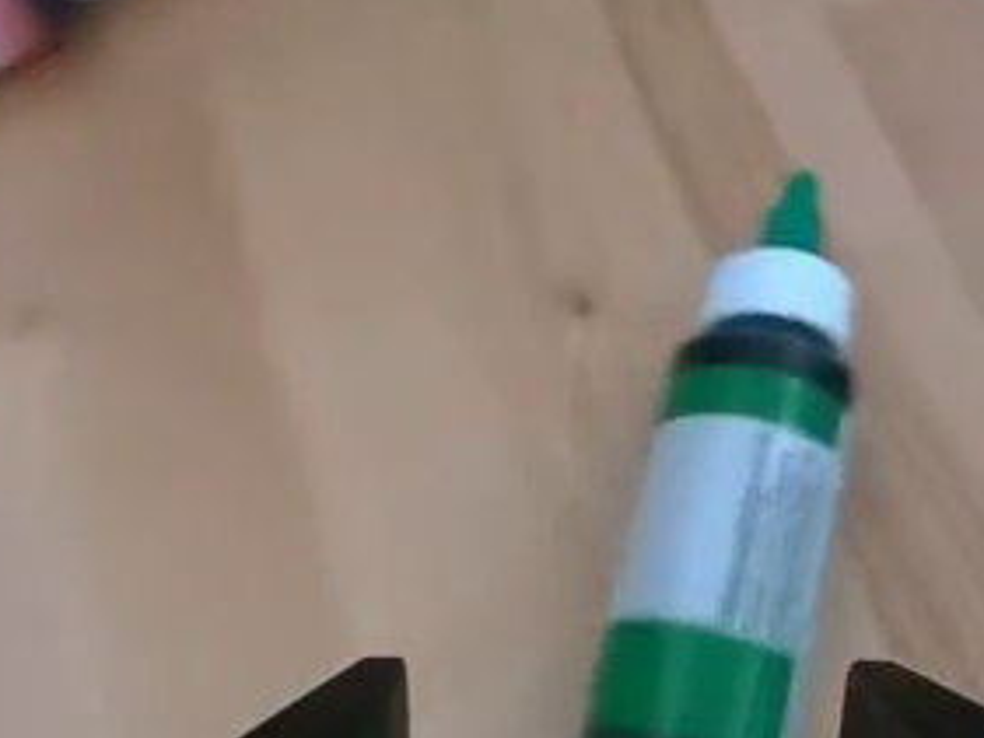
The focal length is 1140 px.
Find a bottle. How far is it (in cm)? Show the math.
Pixel: (712, 613)
Edge pixels: (653, 456), (836, 502)
Apparent span = √((836 - 653)² + (502 - 456)²) = 189 px
Physical span ≈ 3.2 cm
Distance = focal length × physical span / apparent span = 1140 × 3.2 / 189 = 19.3 cm
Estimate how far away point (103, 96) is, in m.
0.278
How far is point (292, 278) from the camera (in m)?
0.256
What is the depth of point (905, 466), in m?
0.229
